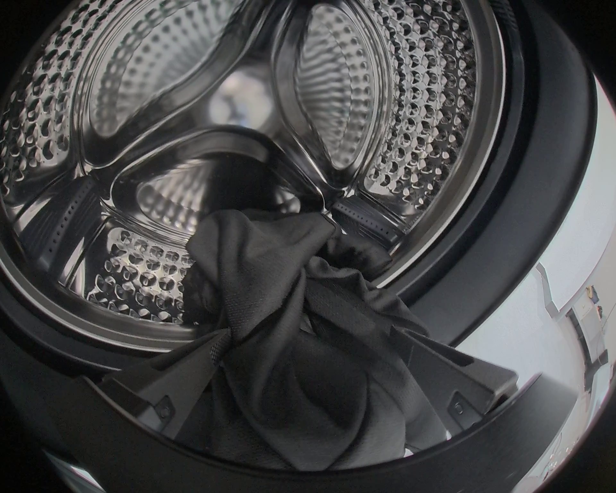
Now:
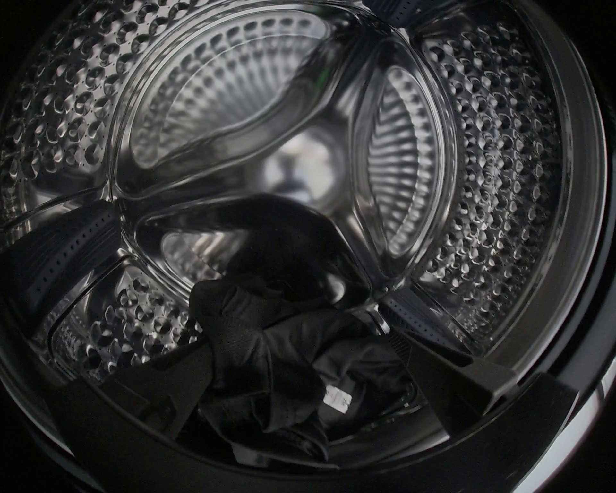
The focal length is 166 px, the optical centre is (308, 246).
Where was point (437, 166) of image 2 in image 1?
[372, 87]
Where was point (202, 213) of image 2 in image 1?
[165, 157]
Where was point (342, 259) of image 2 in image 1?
[292, 176]
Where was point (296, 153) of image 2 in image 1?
[236, 89]
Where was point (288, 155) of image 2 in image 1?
[229, 92]
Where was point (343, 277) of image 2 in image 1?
[296, 191]
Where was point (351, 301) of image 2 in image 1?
[308, 213]
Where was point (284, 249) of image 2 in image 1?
[239, 174]
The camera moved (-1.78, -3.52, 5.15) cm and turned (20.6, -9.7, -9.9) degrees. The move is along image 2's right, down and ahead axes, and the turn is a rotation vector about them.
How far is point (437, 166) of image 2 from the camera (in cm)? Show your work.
Match in image 1: (372, 87)
Lens distortion: too large to triangulate
Depth by eye ≈ 20.8 cm
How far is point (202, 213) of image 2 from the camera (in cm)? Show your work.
Match in image 1: (165, 157)
Lens distortion: too large to triangulate
Depth by eye ≈ 17.2 cm
